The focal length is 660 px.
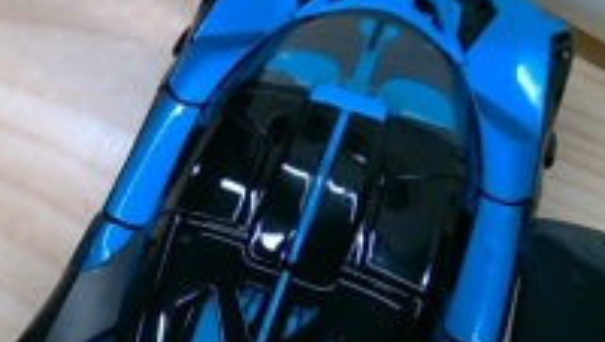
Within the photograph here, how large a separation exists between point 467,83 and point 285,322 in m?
0.05

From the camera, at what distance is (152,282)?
75 millimetres

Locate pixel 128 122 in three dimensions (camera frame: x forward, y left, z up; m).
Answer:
(0.137, 0.037, 0.010)

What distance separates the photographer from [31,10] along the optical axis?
0.491 ft

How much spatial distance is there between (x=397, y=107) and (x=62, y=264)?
68 millimetres

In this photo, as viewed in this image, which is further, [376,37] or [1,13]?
[1,13]

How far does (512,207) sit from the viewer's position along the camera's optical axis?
0.308ft

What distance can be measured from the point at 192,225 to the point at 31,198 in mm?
62

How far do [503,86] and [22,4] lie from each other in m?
0.11

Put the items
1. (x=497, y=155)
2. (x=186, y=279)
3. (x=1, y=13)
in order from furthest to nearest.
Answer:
(x=1, y=13) > (x=497, y=155) > (x=186, y=279)

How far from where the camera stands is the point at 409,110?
0.09 m

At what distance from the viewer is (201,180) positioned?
0.08m

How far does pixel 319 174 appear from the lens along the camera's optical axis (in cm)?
8.2

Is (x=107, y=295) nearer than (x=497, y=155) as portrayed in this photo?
Yes

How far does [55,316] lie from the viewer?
0.07m

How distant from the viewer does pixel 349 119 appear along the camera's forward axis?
0.289ft

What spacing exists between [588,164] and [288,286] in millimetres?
92

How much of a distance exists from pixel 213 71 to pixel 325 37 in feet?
0.06

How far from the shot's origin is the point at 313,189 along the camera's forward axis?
0.08 meters

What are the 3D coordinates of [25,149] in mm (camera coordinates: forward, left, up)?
(130, 58, 5)

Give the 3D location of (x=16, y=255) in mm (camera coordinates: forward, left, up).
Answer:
(118, 54, -16)

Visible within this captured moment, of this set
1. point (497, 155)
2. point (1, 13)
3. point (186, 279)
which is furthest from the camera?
point (1, 13)

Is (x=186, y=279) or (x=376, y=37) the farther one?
(x=376, y=37)
